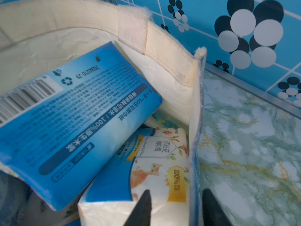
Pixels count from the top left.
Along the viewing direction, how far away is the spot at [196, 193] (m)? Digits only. 0.079
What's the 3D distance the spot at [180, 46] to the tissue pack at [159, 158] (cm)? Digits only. 10.4
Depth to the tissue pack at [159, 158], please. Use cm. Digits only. 15.2
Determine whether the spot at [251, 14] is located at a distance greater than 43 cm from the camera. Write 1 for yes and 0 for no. 0
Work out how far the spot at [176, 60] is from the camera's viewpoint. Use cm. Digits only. 13.6
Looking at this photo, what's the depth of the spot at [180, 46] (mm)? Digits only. 131
